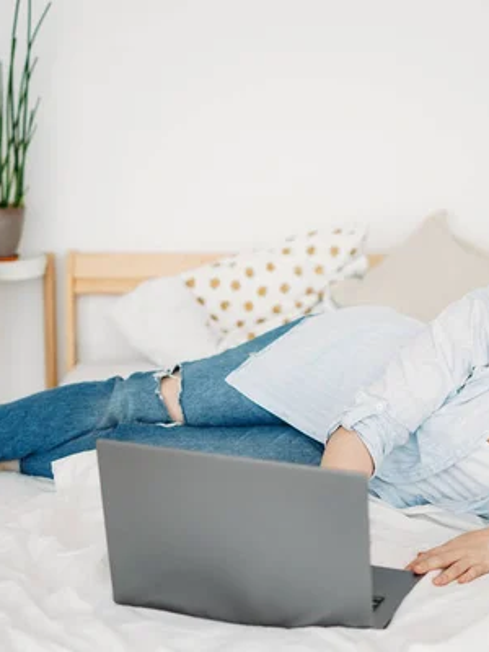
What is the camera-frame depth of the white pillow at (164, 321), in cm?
283.0
